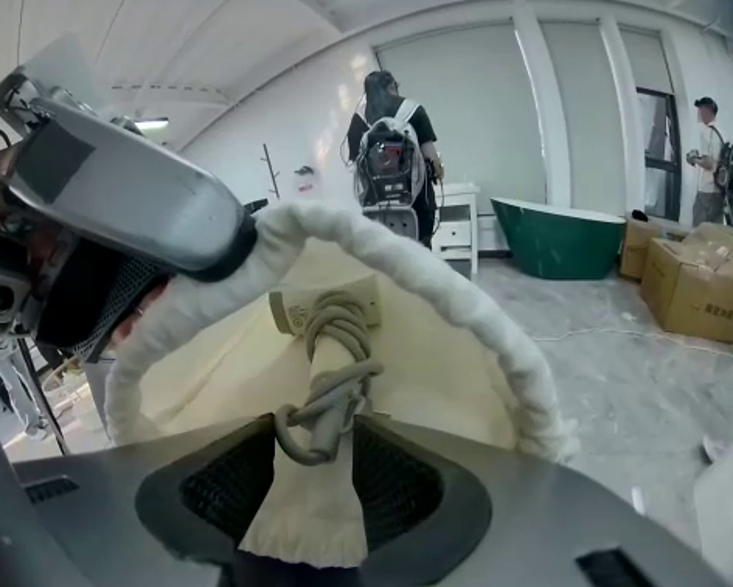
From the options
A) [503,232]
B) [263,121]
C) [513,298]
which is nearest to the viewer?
[513,298]

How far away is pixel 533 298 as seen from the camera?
172.0 cm

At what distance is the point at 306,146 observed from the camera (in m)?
2.77

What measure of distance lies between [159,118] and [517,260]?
4497 millimetres

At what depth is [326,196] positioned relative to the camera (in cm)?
299.7

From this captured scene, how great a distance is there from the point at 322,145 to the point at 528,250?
2585 mm

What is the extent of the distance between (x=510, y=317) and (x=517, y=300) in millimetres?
278

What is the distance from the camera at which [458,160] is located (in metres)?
2.45

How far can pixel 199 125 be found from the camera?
113.49 inches

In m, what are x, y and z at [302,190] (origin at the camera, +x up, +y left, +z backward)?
(1.428, 0.837, -3.002)

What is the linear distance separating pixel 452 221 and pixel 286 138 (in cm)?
241.9

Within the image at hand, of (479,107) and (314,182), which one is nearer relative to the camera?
(479,107)

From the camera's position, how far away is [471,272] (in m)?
2.31

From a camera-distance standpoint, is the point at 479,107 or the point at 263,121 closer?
the point at 479,107

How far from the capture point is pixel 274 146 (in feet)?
9.41

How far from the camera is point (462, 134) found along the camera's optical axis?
231.3 centimetres

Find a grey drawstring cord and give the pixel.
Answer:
(325, 376)

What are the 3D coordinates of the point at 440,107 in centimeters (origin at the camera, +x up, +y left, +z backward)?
(201.4, -88.8, -224.7)
